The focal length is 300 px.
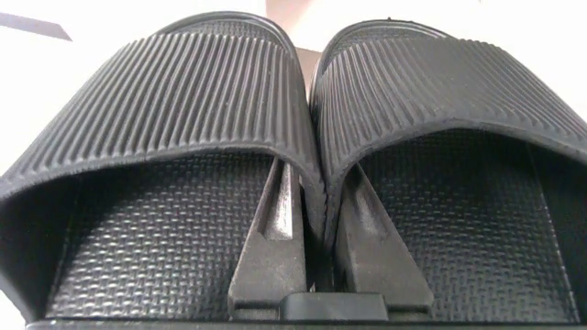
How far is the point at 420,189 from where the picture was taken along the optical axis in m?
0.114

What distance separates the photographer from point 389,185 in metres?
0.116

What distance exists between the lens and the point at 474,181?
0.412 feet

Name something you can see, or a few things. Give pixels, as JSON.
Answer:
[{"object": "black slippers", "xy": [183, 110]}]
